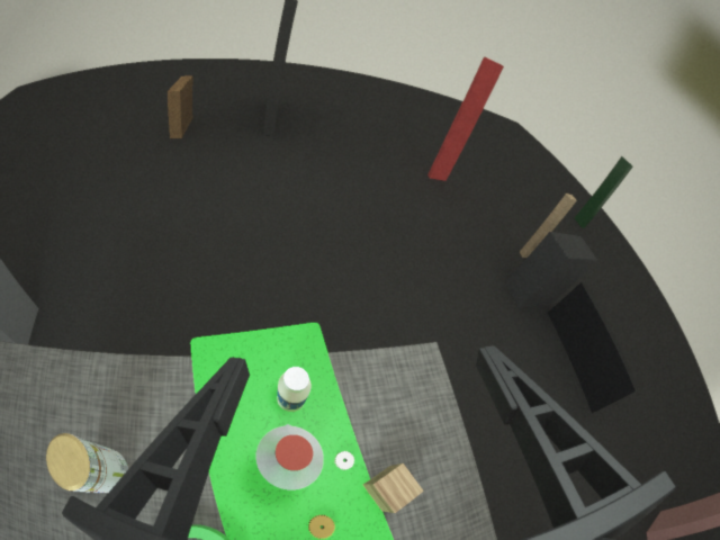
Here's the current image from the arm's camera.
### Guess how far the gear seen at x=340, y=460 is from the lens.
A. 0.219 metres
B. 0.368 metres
B.

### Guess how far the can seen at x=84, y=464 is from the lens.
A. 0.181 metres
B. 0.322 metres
A.

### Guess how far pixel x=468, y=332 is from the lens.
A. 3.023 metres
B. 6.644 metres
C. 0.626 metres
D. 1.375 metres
D.

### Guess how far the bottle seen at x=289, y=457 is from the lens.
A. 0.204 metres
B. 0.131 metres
A.

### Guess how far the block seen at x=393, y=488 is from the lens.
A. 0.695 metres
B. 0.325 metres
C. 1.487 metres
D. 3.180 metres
B.

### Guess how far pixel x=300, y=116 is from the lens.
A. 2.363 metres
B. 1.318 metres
A.

